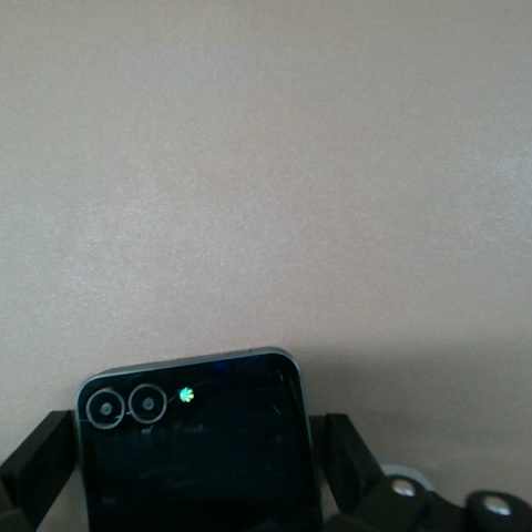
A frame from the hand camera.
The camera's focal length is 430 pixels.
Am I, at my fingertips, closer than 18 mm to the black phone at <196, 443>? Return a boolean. false
